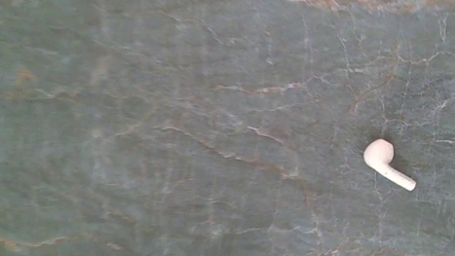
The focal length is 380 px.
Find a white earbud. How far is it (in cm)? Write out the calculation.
Pixel: (378, 153)
Opposite edges: (369, 145), (413, 188)
Span in the image = √((413 - 369)² + (188 - 145)²) = 62 px
Actual span ≈ 3.3 cm
Distance from the camera = focal length × actual span / span in the image = 380 × 3.3 / 62 = 20.2 cm
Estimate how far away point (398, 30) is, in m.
0.20
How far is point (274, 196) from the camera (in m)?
0.24
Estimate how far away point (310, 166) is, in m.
0.23
